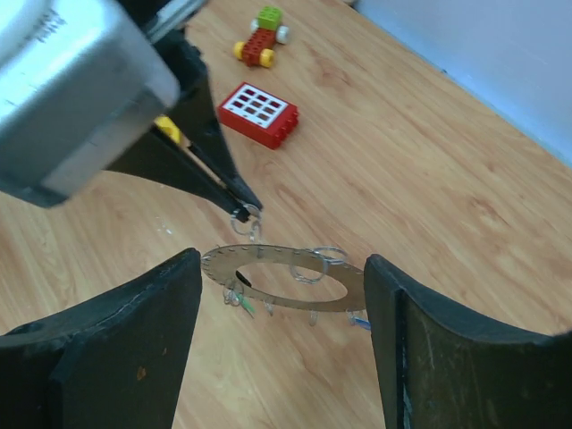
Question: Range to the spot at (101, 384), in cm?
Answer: 7.5 centimeters

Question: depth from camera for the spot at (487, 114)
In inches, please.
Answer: 22.6 inches

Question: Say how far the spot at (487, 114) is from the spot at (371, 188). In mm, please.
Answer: 235 millimeters

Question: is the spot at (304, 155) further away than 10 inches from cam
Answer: Yes

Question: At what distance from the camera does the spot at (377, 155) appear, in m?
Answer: 0.537 meters

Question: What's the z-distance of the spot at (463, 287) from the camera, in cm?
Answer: 44.2 centimeters

